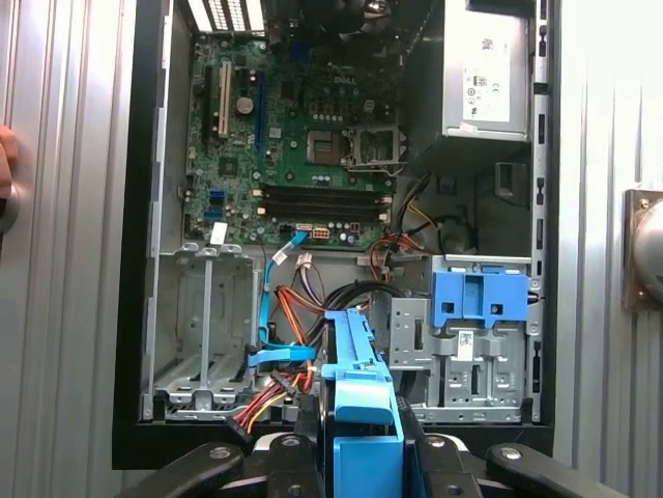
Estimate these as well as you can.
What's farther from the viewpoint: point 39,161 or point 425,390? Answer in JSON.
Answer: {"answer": "point 39,161"}
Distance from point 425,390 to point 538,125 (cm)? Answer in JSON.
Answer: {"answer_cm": 25}
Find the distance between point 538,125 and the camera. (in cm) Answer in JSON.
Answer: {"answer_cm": 35}
